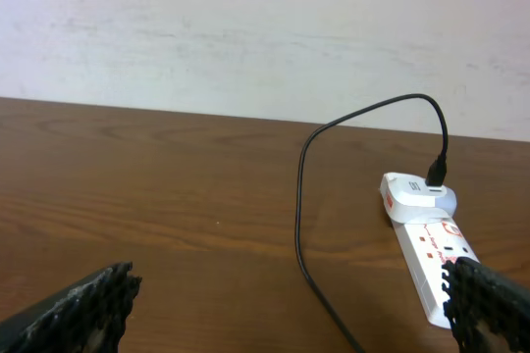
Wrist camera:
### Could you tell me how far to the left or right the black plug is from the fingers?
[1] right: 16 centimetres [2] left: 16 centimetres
[1]

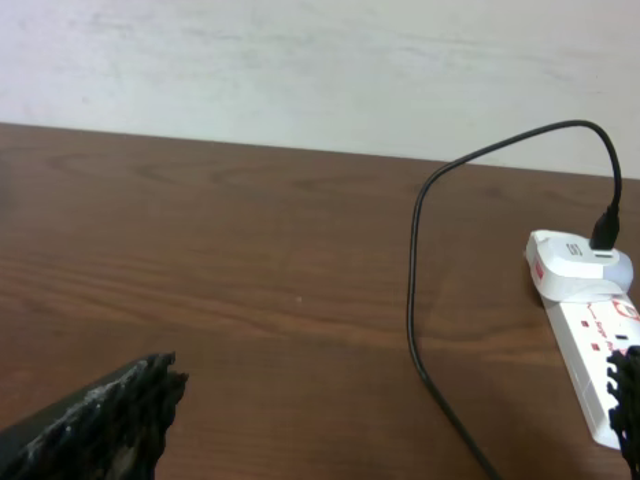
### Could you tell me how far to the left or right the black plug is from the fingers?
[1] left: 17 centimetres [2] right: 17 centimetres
[2]

